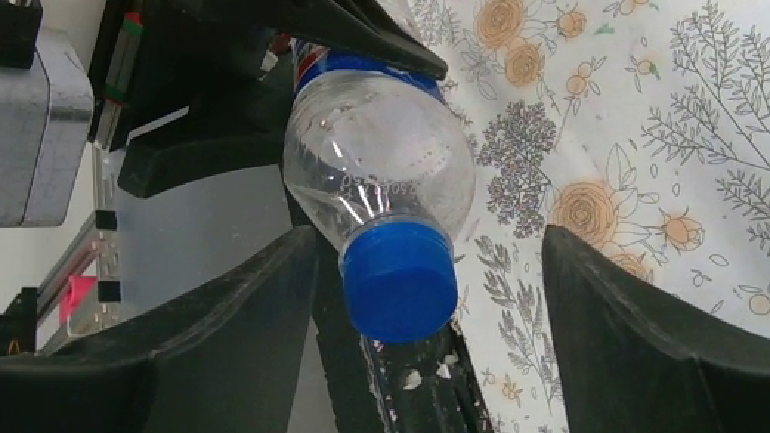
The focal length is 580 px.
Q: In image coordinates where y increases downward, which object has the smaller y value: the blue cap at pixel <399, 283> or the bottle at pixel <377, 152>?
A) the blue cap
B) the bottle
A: B
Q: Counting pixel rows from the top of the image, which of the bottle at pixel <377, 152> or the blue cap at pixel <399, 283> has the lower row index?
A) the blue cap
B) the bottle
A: B
